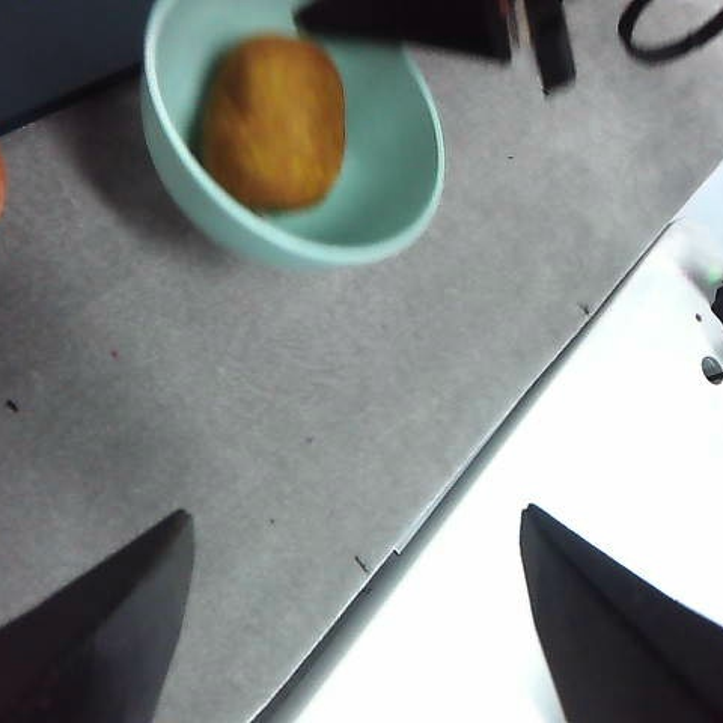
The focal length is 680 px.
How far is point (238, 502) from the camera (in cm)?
29.1
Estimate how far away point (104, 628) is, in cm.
8.7
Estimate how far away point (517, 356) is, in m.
0.388
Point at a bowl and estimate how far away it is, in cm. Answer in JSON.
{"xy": [380, 207], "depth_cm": 31.0}
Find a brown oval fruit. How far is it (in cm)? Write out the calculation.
Location: (273, 134)
Edges: (273, 36), (273, 208)
Size in pixels = 208 − 36 = 172 px
True size ≈ 6.8 cm
Depth = focal length × true size / size in pixels = 680 × 6.8 / 172 = 26.9 cm
